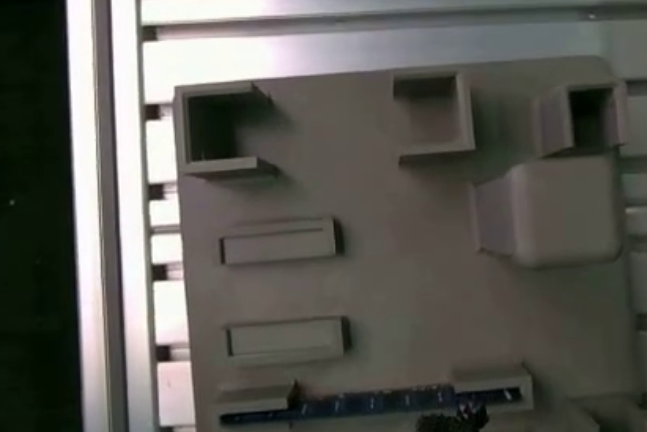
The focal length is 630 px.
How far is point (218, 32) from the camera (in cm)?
31.3
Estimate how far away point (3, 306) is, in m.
1.091
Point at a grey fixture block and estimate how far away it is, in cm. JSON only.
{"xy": [548, 213], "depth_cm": 16.8}
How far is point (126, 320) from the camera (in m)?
0.306
